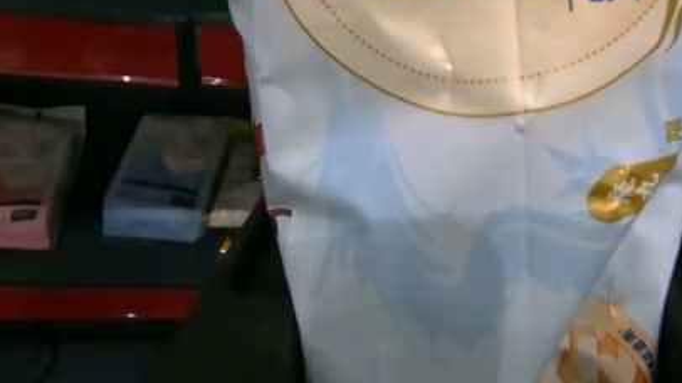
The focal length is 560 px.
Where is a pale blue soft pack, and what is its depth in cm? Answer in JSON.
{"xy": [157, 200], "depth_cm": 68.1}
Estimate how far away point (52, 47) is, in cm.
36.1
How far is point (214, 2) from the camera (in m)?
0.38
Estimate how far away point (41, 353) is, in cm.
92.6
